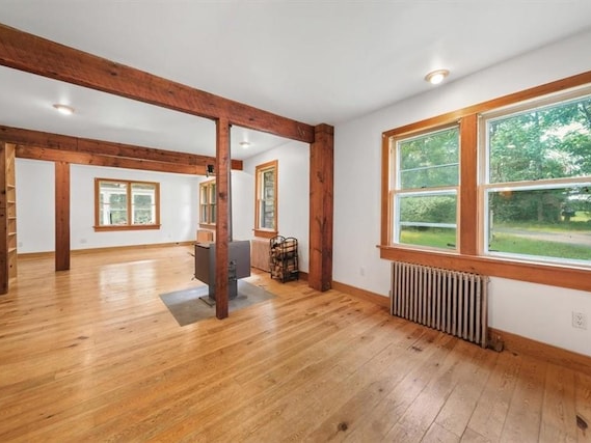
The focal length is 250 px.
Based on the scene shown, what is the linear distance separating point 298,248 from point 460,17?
11.7ft

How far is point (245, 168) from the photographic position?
599 centimetres

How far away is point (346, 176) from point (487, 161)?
1682 mm

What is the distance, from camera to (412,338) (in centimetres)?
231

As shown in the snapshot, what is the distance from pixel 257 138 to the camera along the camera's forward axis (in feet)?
14.3

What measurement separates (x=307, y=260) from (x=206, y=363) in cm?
250

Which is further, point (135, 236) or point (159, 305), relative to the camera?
point (135, 236)

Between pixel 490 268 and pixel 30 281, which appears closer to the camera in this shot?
pixel 490 268

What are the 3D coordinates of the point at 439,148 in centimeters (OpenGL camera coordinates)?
(160, 81, -265)

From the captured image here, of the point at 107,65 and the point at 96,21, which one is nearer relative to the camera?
the point at 96,21

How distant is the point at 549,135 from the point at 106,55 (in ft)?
12.3

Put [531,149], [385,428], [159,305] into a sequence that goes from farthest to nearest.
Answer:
[159,305] → [531,149] → [385,428]

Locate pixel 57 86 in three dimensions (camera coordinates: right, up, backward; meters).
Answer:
(-2.44, 1.39, -2.63)

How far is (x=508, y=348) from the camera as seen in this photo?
82.3 inches

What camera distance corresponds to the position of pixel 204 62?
2179 mm

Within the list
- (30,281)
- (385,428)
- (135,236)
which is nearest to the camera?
(385,428)

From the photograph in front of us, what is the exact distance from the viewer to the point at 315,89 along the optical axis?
2.62 m

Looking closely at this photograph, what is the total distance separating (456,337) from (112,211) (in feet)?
28.4

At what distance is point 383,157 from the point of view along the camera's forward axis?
3.07m

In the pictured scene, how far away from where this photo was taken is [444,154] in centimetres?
261

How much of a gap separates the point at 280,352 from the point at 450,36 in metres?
2.84

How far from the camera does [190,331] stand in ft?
8.32

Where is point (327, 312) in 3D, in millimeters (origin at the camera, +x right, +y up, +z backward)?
(393, -1091, -2926)
